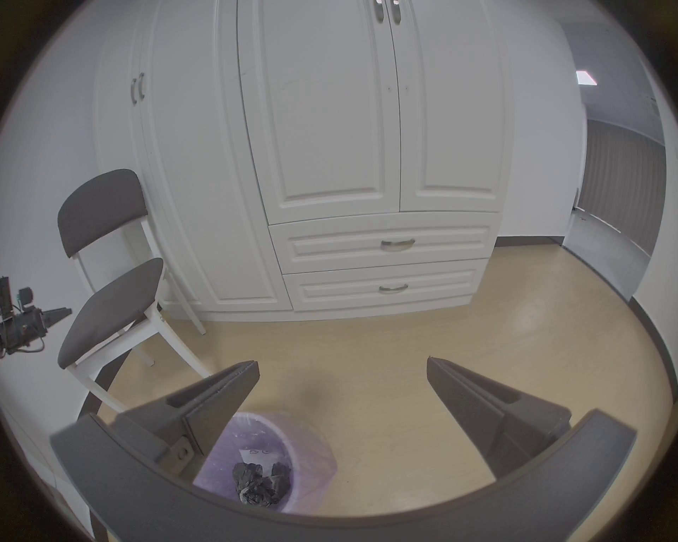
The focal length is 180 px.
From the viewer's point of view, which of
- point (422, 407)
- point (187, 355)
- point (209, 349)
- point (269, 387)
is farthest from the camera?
point (209, 349)

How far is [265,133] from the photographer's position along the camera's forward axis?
0.390m

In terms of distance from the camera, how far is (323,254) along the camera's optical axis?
0.592 meters

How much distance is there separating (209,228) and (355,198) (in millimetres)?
489

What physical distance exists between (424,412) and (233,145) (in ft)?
3.072

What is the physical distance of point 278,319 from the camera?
78.9 cm

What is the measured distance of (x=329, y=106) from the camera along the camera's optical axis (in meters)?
0.359

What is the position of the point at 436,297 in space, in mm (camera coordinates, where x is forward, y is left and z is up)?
(706, -409, -110)

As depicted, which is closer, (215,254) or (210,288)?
(215,254)

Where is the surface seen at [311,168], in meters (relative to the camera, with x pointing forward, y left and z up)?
(0.450, 0.074, 0.275)

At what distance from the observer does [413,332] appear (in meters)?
0.681

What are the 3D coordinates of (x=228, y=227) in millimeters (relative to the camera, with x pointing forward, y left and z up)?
(534, 360, 143)

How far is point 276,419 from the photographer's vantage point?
11.44 inches

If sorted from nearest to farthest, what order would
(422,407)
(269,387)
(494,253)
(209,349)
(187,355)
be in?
(187,355)
(422,407)
(269,387)
(209,349)
(494,253)

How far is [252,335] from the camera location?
0.739 metres

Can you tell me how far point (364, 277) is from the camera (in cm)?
64.3

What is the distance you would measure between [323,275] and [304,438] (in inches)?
18.83

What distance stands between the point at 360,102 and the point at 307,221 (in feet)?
1.156

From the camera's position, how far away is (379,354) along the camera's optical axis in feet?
2.043

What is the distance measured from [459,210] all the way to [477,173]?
0.425 ft

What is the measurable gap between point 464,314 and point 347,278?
564 millimetres

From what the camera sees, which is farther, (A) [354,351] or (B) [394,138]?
(A) [354,351]

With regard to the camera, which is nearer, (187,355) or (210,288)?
(187,355)
